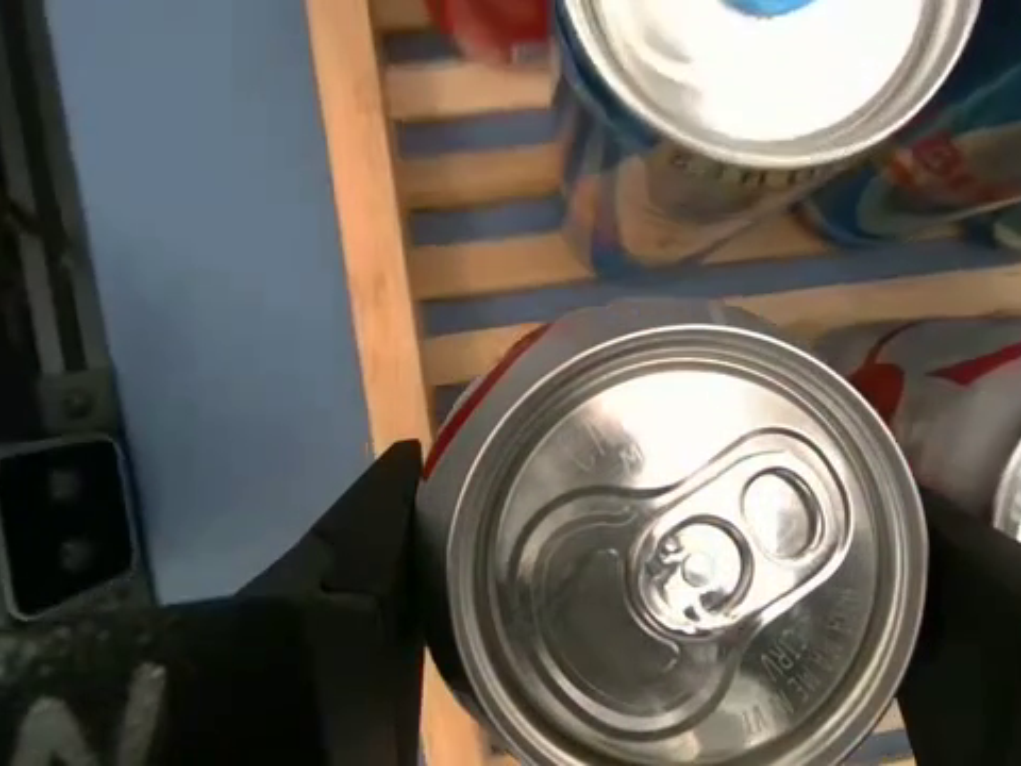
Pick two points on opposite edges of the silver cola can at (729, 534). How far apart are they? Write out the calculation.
Physical size ~ 5.6 cm
Edge pixels: (420, 534), (924, 534)
Size in the image = 924 - 420 = 504 px
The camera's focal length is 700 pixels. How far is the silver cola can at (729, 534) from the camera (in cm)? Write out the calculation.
Distance = focal length * physical size / size in the image = 700 * 5.6 / 504 = 7.8 cm
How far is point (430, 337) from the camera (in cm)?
21.1
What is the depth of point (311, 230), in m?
0.211
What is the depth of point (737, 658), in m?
0.078
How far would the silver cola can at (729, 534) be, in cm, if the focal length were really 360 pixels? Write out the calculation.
Distance = focal length * physical size / size in the image = 360 * 5.6 / 504 = 4.0 cm
